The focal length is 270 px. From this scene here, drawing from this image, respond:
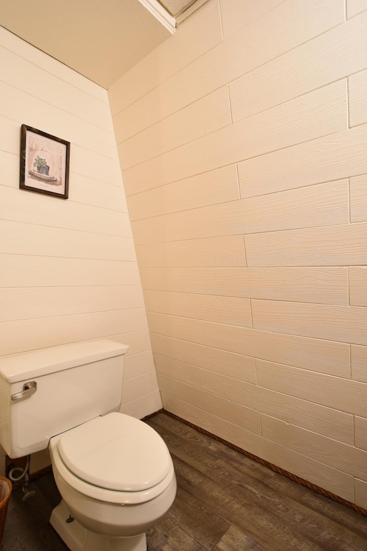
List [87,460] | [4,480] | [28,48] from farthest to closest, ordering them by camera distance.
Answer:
[28,48] → [4,480] → [87,460]

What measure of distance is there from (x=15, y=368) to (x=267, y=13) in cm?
172

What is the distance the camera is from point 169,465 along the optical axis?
96cm

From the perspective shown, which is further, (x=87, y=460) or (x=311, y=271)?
(x=311, y=271)

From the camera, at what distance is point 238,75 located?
1.19 meters

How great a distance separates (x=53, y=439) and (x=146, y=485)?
0.50 m

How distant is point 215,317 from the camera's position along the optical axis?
1508 mm

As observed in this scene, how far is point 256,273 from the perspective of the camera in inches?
51.0

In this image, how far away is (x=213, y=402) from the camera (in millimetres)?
1618

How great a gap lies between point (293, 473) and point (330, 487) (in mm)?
171

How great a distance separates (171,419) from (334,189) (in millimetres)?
1711

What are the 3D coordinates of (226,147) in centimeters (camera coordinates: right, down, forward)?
(20, -60, 128)

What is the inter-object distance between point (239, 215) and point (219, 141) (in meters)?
0.36

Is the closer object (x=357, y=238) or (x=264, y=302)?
(x=357, y=238)

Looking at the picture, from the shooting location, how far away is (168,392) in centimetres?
190

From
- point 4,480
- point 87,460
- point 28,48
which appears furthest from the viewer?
point 28,48

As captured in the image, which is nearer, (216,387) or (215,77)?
(215,77)

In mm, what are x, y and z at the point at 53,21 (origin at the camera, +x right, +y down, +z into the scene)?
(-615, -1198, 1280)

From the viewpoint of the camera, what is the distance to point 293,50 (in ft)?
3.41

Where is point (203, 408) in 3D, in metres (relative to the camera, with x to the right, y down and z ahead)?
(0.12, 0.83, 1.69)

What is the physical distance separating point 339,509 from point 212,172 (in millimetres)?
1607

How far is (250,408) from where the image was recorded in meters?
1.44

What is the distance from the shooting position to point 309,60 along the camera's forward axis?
1014mm
